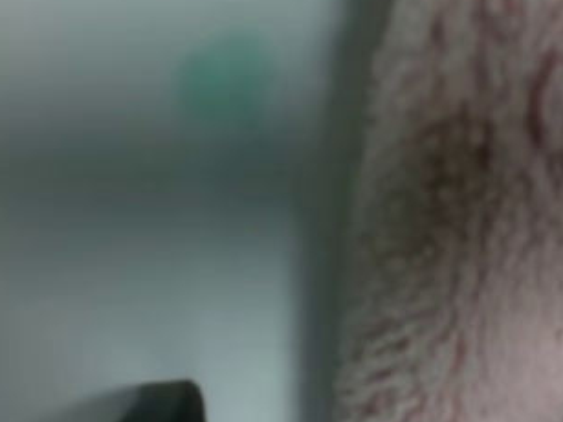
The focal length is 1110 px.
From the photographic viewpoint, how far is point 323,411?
0.12 m

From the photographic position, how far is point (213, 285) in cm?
11.0

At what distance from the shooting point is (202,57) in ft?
0.32

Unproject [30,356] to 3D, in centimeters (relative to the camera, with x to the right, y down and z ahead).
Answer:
(-2.5, 1.5, 11.6)

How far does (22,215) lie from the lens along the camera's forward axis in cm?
10.7

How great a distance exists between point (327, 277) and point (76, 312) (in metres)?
0.03

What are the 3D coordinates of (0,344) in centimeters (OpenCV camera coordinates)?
(-2.8, 1.3, 11.5)

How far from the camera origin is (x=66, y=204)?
0.349ft

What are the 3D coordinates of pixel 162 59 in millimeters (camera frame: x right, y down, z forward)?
(-10, -13, 99)

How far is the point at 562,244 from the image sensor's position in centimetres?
10.2

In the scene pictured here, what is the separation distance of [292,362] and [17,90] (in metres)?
0.04

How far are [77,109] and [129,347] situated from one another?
2.7 centimetres

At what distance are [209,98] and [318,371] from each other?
0.105ft

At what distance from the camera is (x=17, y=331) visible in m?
0.11

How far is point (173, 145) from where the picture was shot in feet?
0.34

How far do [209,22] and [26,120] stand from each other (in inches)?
0.75

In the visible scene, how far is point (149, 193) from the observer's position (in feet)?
0.35
